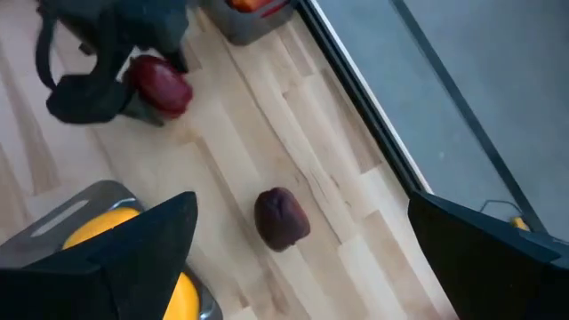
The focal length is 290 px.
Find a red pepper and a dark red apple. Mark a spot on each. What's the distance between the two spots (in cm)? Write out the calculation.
Red pepper: at (156, 80), depth ≈ 29.8 cm
Dark red apple: at (281, 219), depth ≈ 33.7 cm
Gap across the image ≈ 19.8 cm
Depth gap = 33.7 - 29.8 = 3.9 cm
Total distance = √(gap across the image² + depth gap²) = √(19.8² + 3.9²) = 20.2 cm
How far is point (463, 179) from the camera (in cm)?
143.5
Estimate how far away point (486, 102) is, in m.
1.572
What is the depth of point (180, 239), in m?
0.093
